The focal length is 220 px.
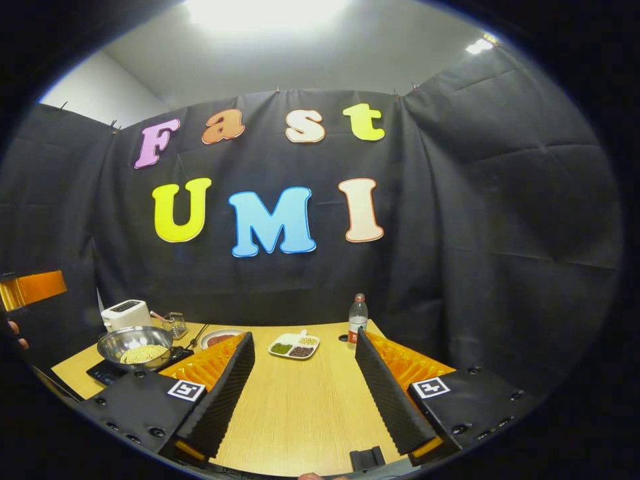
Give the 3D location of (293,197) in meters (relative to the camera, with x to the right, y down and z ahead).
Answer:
(-0.107, -0.202, 0.862)

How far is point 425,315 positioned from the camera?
35.15 inches

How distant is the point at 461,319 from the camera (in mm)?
773

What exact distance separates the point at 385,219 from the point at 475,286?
541 millimetres

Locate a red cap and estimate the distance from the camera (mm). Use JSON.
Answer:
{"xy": [360, 298], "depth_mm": 647}

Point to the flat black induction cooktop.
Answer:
[105,372]

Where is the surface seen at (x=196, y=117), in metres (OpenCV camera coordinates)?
(-0.606, -0.717, 0.778)

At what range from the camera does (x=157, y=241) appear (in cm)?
80.8

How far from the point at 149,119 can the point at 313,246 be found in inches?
49.13

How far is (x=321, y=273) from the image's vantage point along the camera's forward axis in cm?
89.6

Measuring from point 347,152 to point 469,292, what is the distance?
0.890 metres

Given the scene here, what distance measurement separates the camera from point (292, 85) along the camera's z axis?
0.814 meters

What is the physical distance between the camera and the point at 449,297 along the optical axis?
2.695 feet

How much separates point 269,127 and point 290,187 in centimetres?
35.3

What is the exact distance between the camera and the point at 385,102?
870 millimetres

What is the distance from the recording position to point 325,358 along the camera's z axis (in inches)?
23.96
